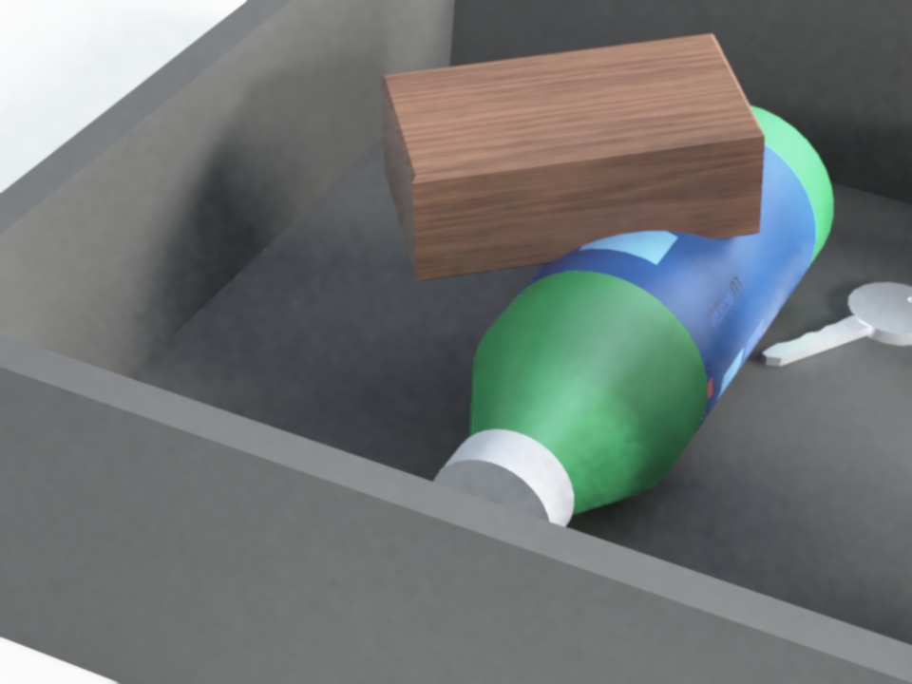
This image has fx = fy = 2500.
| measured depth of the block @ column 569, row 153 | 59.5 cm |
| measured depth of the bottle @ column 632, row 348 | 57.8 cm |
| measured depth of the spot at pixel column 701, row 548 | 59.9 cm |
